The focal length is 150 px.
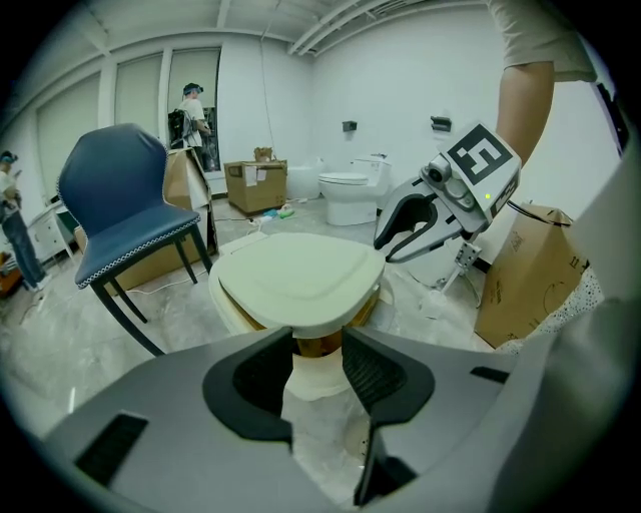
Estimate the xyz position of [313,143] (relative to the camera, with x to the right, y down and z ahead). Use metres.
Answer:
(-0.109, -2.014, 2.396)

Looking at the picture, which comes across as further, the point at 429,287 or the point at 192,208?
the point at 429,287

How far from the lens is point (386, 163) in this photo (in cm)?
129.9

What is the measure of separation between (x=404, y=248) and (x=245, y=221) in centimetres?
150.7

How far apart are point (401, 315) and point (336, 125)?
8.469 ft

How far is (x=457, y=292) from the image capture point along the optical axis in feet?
2.580

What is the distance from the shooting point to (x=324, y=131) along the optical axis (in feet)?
6.955

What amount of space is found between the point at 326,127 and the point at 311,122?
45.2cm

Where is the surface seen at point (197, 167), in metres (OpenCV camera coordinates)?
(-0.655, -0.466, 0.616)

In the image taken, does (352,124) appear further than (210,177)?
No

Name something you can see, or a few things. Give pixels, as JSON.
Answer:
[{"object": "trash bin", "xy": [318, 372]}, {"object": "blue chair", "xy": [125, 201]}]

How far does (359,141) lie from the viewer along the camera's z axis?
1709 millimetres

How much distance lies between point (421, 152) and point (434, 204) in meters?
1.638

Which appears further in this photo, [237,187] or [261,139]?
[261,139]

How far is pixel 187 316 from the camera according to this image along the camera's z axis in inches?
21.18

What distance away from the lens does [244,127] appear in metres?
1.864

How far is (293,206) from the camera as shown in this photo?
188.3 centimetres

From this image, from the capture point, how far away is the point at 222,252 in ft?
0.887
